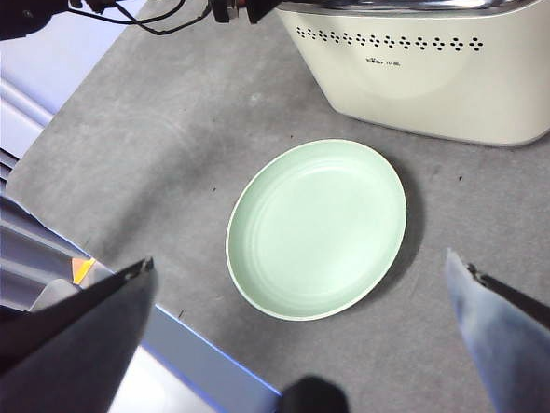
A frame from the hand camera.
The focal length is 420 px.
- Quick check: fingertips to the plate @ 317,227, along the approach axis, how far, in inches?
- About 11.0 in, forward only.
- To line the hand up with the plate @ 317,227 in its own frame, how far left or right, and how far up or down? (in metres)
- The gripper should go 0.013 m to the right and 0.126 m down.
